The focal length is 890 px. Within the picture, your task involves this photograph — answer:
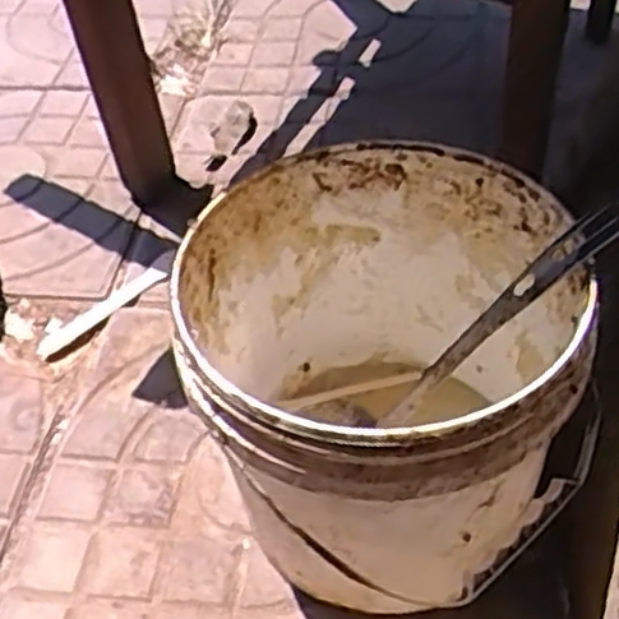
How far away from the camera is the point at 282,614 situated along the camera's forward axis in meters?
0.55

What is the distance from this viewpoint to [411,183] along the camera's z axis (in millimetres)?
538

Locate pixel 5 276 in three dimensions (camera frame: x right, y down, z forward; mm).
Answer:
(-261, -29, 773)

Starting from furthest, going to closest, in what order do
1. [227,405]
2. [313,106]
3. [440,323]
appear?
[313,106], [440,323], [227,405]

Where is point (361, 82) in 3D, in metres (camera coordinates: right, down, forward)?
(0.057, -0.246, 0.956)

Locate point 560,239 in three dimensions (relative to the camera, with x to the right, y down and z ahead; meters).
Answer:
(0.132, -0.037, 0.461)

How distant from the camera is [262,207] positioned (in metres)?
0.53

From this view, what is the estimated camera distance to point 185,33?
104.9 centimetres

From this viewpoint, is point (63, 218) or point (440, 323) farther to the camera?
point (63, 218)

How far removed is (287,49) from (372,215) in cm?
51.5

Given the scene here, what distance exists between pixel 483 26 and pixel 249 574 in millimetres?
631

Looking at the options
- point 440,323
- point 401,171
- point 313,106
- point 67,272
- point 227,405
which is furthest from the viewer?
point 313,106

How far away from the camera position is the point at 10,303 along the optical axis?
30.06 inches

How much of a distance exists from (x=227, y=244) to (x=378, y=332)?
16.5cm

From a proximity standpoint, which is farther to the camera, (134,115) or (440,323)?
(134,115)

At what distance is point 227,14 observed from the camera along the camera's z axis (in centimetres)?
105.4

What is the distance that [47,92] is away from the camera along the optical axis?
97.2 centimetres

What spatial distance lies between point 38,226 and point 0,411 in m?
0.21

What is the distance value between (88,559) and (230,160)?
0.42 meters

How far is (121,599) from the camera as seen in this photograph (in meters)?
0.56

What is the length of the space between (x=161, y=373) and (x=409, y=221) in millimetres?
241

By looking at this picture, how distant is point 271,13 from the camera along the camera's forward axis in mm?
1066

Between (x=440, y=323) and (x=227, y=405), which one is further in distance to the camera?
(x=440, y=323)
